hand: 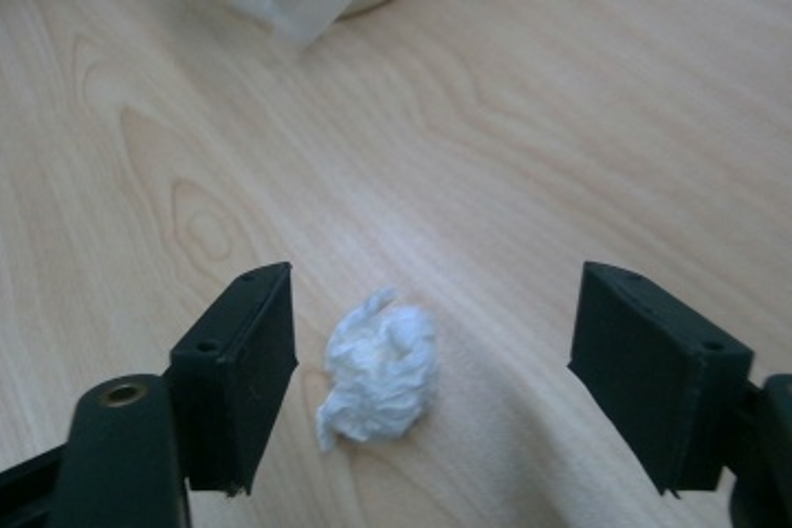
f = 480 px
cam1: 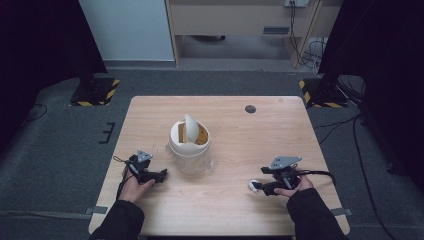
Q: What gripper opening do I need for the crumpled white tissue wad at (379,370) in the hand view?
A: 3.2 centimetres.
